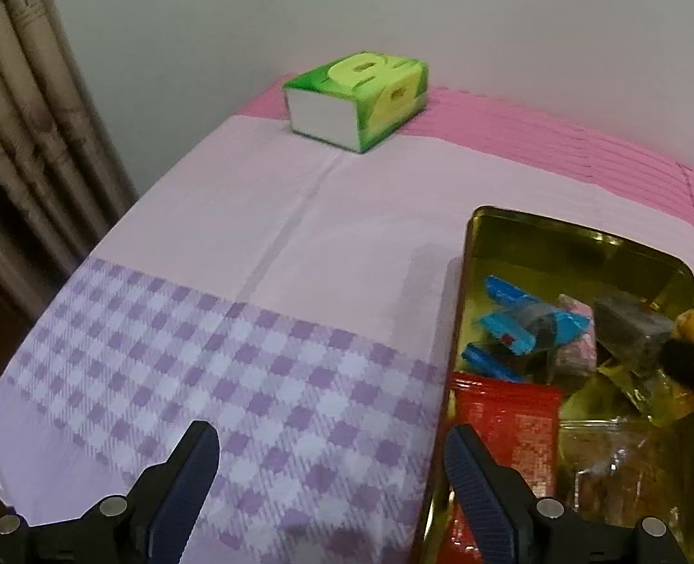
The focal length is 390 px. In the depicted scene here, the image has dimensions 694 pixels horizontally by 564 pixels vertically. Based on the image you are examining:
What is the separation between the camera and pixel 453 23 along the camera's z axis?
42.7 centimetres

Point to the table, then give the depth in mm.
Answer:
[214, 249], 318 mm

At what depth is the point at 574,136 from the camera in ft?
1.392

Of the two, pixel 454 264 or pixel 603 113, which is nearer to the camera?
pixel 454 264

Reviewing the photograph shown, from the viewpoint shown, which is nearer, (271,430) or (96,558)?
(96,558)

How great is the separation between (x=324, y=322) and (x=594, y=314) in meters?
0.193

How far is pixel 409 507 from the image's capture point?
18.2 centimetres

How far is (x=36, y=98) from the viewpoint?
61.7cm

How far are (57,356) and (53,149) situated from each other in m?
0.752

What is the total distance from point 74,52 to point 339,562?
1.076 meters

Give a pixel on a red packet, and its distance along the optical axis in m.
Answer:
(511, 434), 0.177 m

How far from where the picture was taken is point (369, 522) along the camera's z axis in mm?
179

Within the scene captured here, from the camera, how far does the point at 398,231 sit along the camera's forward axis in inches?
12.49

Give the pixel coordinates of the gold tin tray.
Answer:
(578, 239)

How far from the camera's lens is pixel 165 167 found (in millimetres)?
878

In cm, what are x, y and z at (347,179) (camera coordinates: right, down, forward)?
(0.1, -9.8, 36.7)

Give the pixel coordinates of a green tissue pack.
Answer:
(359, 99)

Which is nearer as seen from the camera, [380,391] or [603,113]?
[380,391]

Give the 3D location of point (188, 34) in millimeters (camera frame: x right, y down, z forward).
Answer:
(-276, -458, 564)

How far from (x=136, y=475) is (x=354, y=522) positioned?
0.454 feet

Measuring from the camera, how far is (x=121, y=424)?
0.220 metres
